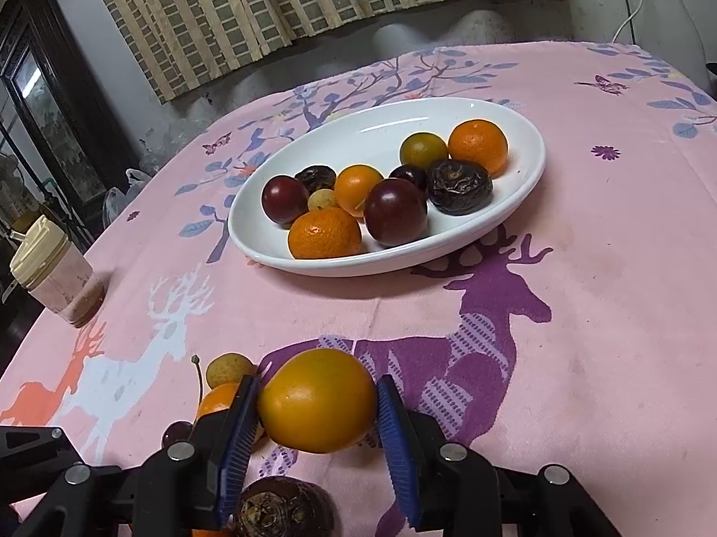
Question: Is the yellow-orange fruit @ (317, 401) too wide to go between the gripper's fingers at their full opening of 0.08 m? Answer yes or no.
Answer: No

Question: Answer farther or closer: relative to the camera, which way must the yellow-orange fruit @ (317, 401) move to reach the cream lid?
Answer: Farther

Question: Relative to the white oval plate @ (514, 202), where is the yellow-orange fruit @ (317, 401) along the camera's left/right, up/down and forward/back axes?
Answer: Left 0.105 m; down 0.083 m; back 0.058 m

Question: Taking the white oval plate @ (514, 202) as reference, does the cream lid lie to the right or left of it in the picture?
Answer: Left

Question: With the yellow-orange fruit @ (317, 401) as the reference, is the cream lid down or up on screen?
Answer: Up

